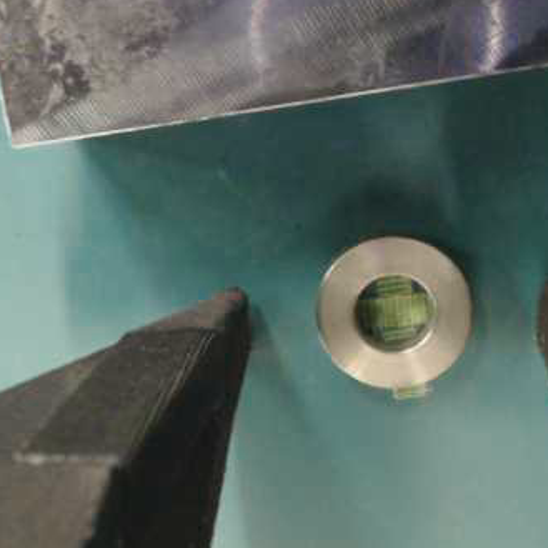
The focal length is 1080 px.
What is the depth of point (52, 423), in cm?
9.7
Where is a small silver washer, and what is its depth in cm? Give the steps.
Position in the image: (388, 257)
Endpoints: (317, 313), (470, 313)
Size in the image = 470 - 317 = 153 px
Physical size ~ 2.4 cm
Depth = focal length * physical size / size in the image = 1080 * 2.4 / 153 = 16.9 cm
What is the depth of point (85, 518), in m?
0.080
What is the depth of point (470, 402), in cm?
17.4
